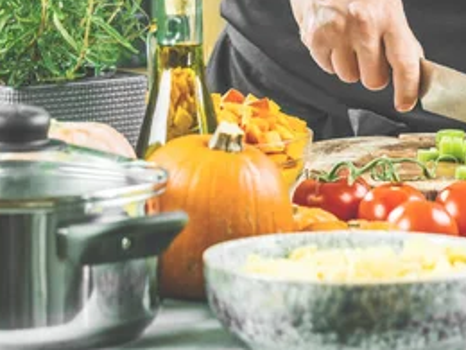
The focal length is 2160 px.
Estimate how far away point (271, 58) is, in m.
2.68
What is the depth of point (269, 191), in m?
1.62
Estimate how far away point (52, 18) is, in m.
1.85
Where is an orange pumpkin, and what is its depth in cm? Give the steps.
Location: (215, 201)
Endpoints: (171, 297), (242, 131)
Apparent size = sqrt((242 - 171)**2 + (297 - 131)**2) = 181 px
True size ~ 13.3 cm
Distance from the camera = focal length * true size / apparent size = 2160 * 13.3 / 181 = 158.7 cm
